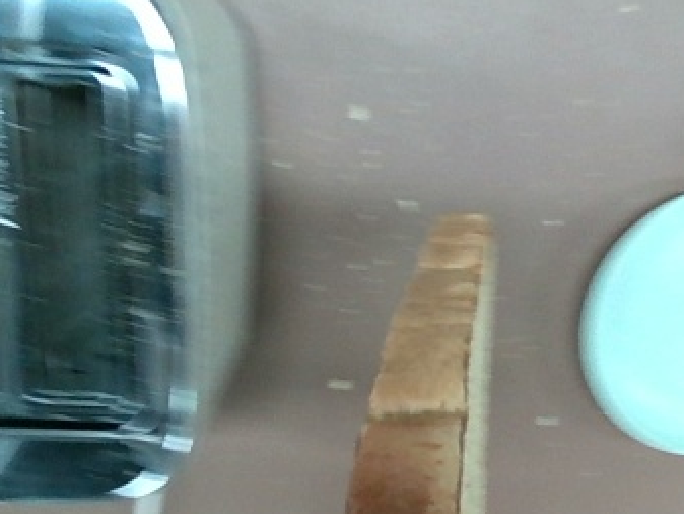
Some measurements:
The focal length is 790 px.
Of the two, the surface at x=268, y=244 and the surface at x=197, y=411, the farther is the surface at x=268, y=244.
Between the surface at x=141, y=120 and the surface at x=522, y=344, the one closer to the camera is the surface at x=141, y=120.
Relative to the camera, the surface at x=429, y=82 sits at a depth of 50.3cm.
